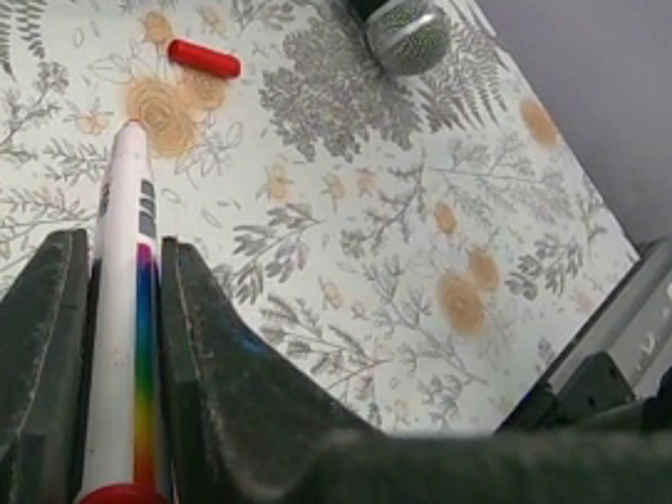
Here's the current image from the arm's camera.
> If you measured straight from point [140, 423] to point [631, 391] with a ruler, what would you get, in m?
Straight line: 0.62 meters.
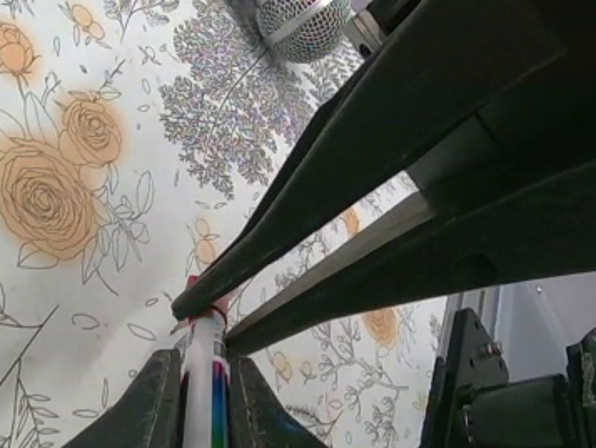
> If you measured straight from point [456, 208] to point [137, 355] with a ruler, what would you get, in m?
Straight line: 0.13 meters.
